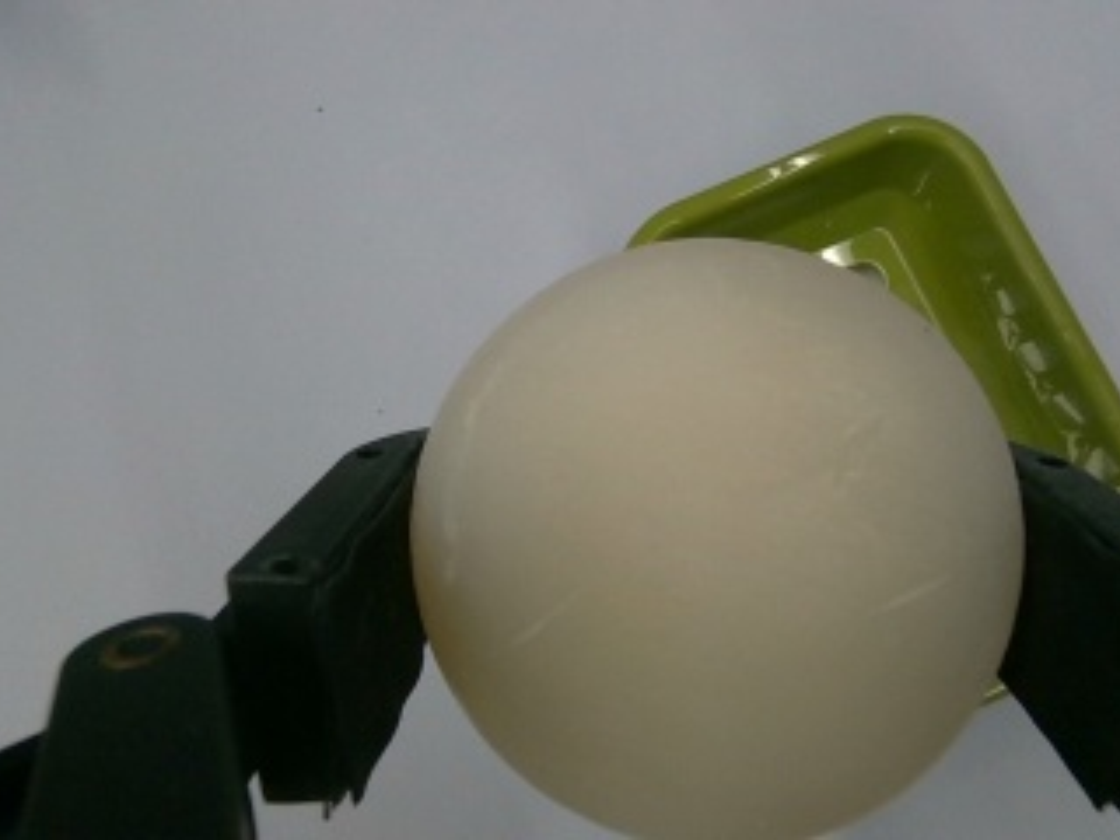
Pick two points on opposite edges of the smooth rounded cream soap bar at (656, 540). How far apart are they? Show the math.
Real size ≈ 6.5 cm
Edges: (414, 540), (1020, 540)
Apparent size = 1020 − 414 = 606 px
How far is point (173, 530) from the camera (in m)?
0.210
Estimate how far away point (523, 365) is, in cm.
7.9
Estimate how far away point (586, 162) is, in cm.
22.1
